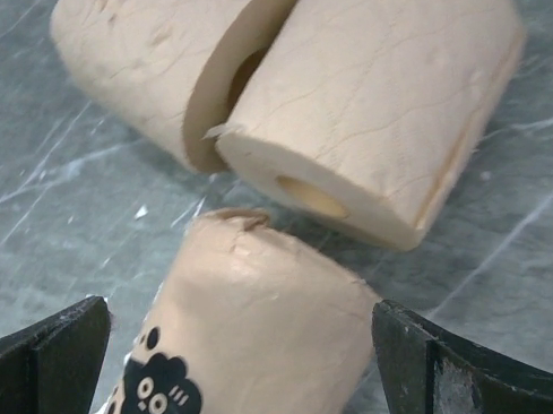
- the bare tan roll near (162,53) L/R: Left
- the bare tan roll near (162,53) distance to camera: 0.217 m
